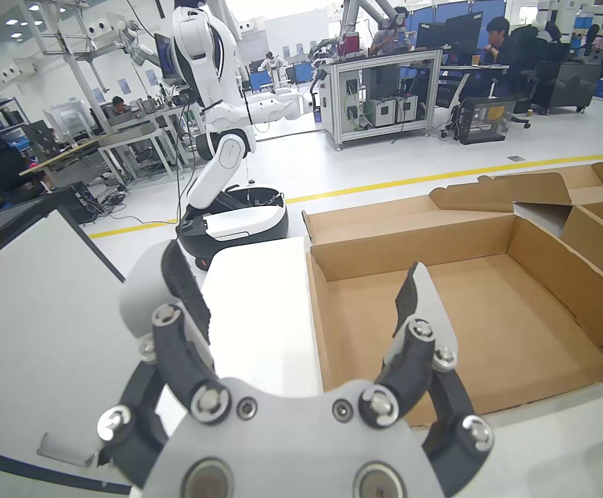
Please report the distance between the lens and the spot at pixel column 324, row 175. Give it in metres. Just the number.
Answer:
2.35
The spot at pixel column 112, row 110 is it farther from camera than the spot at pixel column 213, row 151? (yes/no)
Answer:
yes
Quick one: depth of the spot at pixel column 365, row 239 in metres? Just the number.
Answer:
0.33
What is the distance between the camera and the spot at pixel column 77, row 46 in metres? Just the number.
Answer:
3.05
